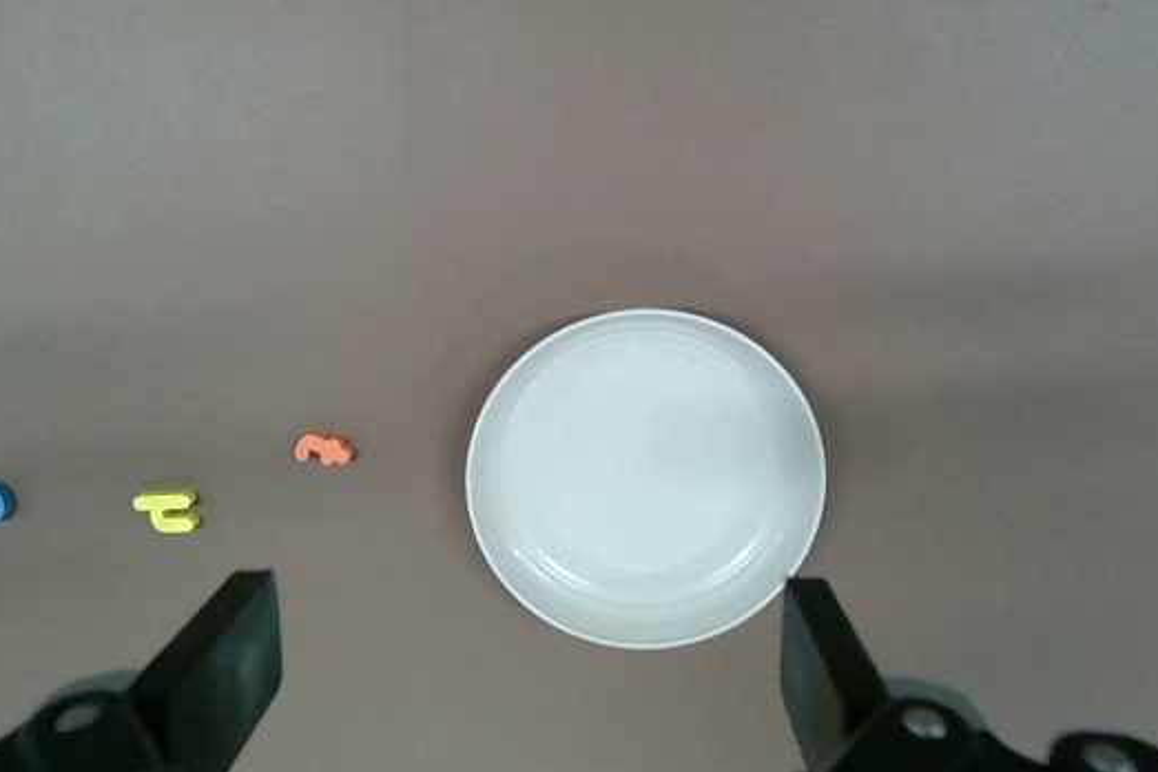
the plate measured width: 198 mm
